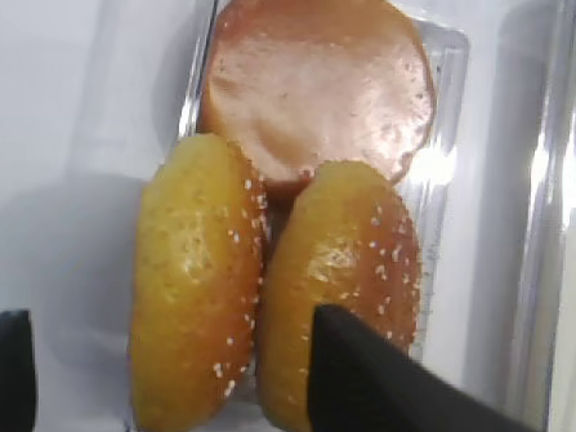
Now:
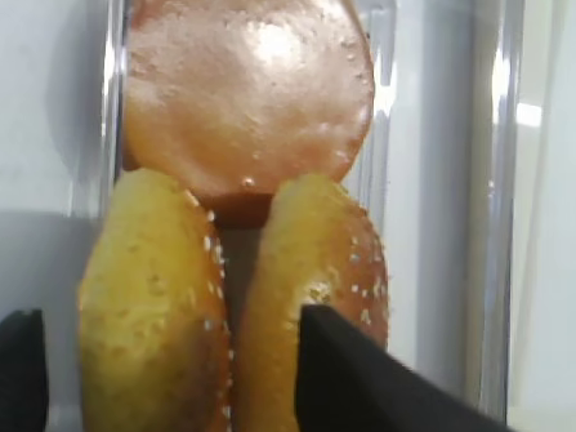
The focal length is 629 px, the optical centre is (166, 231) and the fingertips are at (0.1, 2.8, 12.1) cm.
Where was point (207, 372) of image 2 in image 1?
[232, 273]
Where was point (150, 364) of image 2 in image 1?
[185, 249]
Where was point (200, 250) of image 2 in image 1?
[240, 187]
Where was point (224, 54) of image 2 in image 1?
[299, 66]
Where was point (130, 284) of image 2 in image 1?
[179, 192]
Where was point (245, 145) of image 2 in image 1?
[308, 141]
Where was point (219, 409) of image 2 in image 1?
[242, 312]
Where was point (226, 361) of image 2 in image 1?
[254, 283]
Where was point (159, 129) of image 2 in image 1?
[234, 118]
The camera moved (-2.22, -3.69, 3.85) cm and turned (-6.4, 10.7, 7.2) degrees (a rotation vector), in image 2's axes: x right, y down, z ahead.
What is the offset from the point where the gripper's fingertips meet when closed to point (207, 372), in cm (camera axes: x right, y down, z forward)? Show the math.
Same point in image 1: (232, 273)
Lens distortion: small
Without the rotation = (232, 273) rotated by (6.4, -10.7, -7.2) degrees = (115, 201)
Parallax in y = 201 − 372 = -171 px
Pixels from centre = 201 − 231 = -30 px
Depth = (focal length × move down − pixels from centre × move ahead) ÷ parallax = (629 × (-3.69) − (-30) × 3.85) ÷ (-171) = (-2321.01 − (-115.5)) ÷ (-171) = -2205.51 ÷ (-171) = 12.9 cm
Right of the camera = (x − centre x) × depth ÷ focal length = (207 − 166) × 12.9 ÷ 629 = 0.8 cm
Down from the camera = (y − centre y) × depth ÷ focal length = (372 − 231) × 12.9 ÷ 629 = 2.9 cm
Offset = (right, down, depth) − fingertips = (0.8, 2.9, 12.9) − (0.1, 2.8, 12.1) = (0.7, 0.1, 0.8) cm
Between the fingers? maybe
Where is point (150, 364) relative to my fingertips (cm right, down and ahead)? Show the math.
Same point in image 1: (185, 249)
Lens distortion: small
Without the rotation = (185, 249) rotated by (6.4, -10.7, -7.2) degrees = (64, 183)
Parallax in y = 183 − 364 = -181 px
Pixels from centre = 183 − 231 = -48 px
Depth = (focal length × move down − pixels from centre × move ahead) ÷ parallax = (629 × (-3.69) − (-48) × 3.85) ÷ (-181) = (-2321.01 − (-184.8)) ÷ (-181) = -2136.21 ÷ (-181) = 11.8 cm
Right of the camera = (x − centre x) × depth ÷ focal length = (150 − 166) × 11.8 ÷ 629 = -0.3 cm
Down from the camera = (y − centre y) × depth ÷ focal length = (364 − 231) × 11.8 ÷ 629 = 2.5 cm
Offset = (right, down, depth) − fingertips = (-0.3, 2.5, 11.8) − (0.1, 2.8, 12.1) = (-0.4, -0.3, -0.3) cm
Between the fingers? yes
